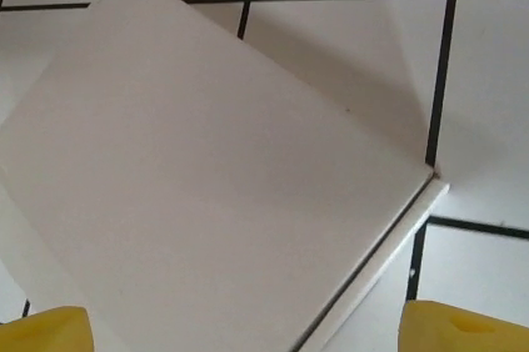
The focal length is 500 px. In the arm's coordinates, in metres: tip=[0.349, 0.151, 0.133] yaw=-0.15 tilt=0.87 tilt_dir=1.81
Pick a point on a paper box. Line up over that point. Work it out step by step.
Paper box: pixel (196, 205)
Where the gripper would land: (368, 317)
Error right in the picture ≈ -0.063 m
Error up in the picture ≈ 0.048 m
Picture right, in the arm's axes = (cos(yaw), sin(yaw)) = (cos(-0.15), sin(-0.15)) = (0.989, -0.149)
Picture up, in the arm's axes = (-sin(yaw), cos(yaw)) = (0.149, 0.989)
Move = error right · picture right + error up · picture up = -0.063 · (0.989, -0.149) + 0.048 · (0.149, 0.989) = (-0.055, 0.057) m
Goal = tip + move = (0.349, 0.151) + (-0.055, 0.057) = (0.294, 0.208) m
Distance to move = √((-0.055)² + 0.057²) = 0.079 m
Already lined up (within 0.02 m)? 0.079 ≥ 0.02, so no
